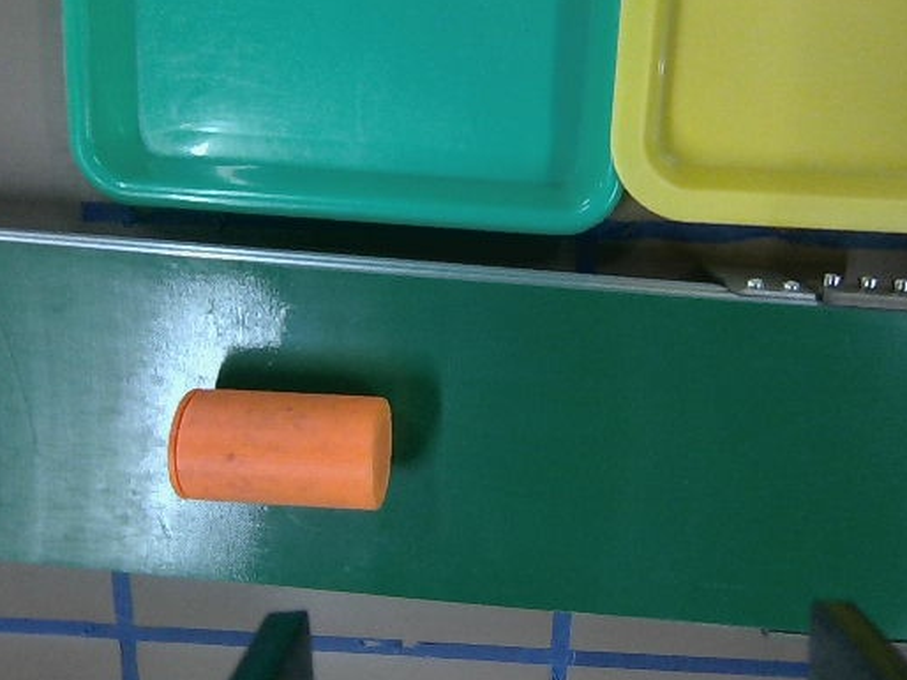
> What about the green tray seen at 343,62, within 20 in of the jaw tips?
Yep
